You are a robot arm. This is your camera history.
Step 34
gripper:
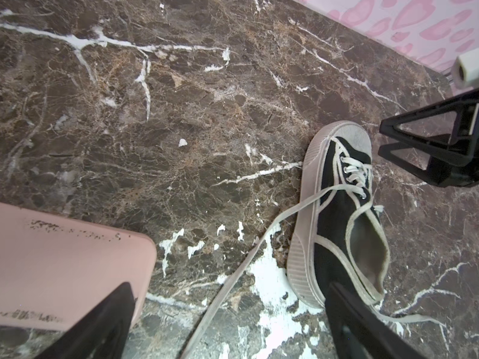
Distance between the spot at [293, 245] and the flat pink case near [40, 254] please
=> Best guess: 23.2cm.
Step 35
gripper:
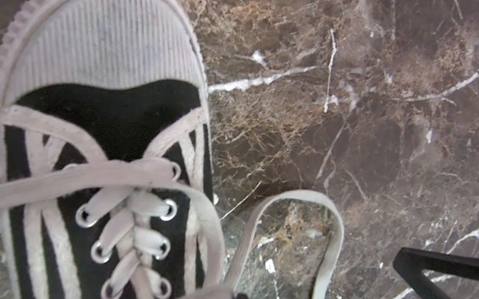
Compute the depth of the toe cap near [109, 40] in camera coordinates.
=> Close to 11.7cm.
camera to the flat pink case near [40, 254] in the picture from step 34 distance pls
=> The depth is 13.3cm.
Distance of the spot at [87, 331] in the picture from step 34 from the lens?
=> 6.3cm from the camera.
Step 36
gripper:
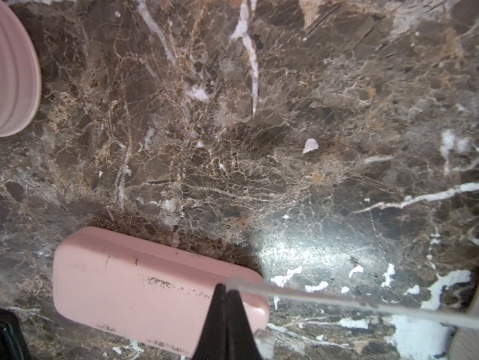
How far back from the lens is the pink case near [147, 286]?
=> Roughly 13.9cm from the viewpoint.
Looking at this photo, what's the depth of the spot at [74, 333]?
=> Around 19.7cm.
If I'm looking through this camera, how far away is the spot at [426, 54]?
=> The spot at [426, 54] sits about 12.7cm away.
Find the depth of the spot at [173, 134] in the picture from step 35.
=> 12.8cm.
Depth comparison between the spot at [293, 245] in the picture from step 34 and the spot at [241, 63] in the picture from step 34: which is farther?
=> The farther one is the spot at [241, 63] in the picture from step 34.
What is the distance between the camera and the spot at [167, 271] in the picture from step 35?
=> Roughly 12.5cm.
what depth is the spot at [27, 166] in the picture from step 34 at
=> The depth is 16.3cm.
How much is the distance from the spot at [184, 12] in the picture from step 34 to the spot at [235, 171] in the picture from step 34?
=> ~21.2cm
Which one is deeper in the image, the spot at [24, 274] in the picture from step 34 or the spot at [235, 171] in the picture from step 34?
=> The spot at [235, 171] in the picture from step 34, it's more distant.
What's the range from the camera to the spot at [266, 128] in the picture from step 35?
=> Estimated at 20.2cm.
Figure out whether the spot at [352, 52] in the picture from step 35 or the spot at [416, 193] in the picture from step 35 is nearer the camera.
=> It looks like the spot at [352, 52] in the picture from step 35 is nearer.
